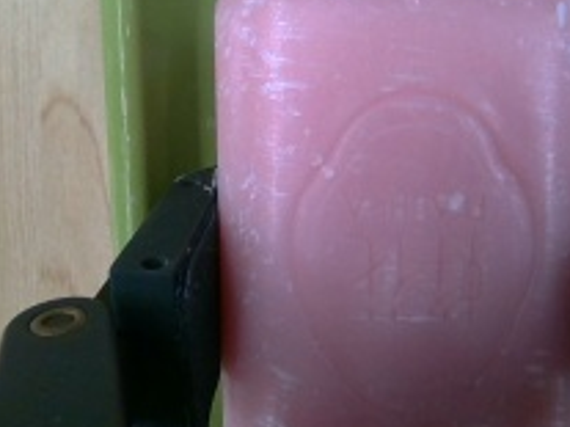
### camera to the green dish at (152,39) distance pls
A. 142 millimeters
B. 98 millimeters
B

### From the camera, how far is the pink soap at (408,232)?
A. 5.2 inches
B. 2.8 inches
B

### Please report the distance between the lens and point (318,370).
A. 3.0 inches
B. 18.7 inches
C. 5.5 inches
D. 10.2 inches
A

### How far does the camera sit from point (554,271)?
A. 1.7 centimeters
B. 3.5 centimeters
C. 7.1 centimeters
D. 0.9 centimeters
C

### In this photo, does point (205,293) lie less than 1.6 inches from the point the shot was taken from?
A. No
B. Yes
A

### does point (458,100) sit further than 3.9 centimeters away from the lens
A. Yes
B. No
A

